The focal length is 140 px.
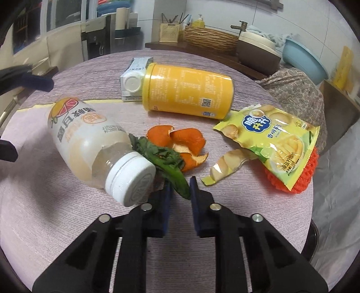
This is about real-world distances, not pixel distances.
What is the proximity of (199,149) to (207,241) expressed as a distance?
0.088 metres

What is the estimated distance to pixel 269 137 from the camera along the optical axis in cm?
12.8

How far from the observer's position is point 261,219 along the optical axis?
0.062 m

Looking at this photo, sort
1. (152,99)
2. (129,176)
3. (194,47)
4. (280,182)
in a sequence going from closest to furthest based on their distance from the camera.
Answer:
(129,176)
(280,182)
(152,99)
(194,47)

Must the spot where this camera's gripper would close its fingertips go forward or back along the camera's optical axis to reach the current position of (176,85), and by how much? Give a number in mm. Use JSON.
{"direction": "forward", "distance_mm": 23}

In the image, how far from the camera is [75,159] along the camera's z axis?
0.261 ft

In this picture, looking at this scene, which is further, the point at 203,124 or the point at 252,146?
the point at 203,124

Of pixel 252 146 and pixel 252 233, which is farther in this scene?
pixel 252 146

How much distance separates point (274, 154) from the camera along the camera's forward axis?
11.2cm

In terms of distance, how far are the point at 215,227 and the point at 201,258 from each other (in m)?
0.054

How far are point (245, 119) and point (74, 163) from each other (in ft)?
0.624

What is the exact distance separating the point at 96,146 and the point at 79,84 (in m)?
0.292

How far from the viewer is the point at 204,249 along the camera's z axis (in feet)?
0.305

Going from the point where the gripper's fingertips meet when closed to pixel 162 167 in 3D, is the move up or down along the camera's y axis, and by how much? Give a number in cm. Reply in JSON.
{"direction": "up", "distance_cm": 1.9}

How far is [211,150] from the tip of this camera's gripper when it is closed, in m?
0.059

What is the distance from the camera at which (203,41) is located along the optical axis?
2.010 ft

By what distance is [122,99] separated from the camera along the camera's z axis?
20.5cm

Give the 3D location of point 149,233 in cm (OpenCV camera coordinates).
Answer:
(-1.7, 4.8, 6.4)

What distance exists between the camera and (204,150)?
0.535 feet

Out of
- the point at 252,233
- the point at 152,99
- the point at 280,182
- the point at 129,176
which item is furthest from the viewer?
the point at 152,99

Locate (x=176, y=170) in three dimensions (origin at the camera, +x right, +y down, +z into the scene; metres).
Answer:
(-0.003, 0.021, 0.114)

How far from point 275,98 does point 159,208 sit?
28.66 inches

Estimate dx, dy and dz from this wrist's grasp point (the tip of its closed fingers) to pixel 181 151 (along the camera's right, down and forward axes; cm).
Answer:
(0.1, -3.1, 1.1)

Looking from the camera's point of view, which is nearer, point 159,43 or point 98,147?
point 98,147

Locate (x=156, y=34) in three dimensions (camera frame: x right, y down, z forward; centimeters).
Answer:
(-17.8, -80.8, 75.4)

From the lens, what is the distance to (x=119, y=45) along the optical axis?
700 millimetres
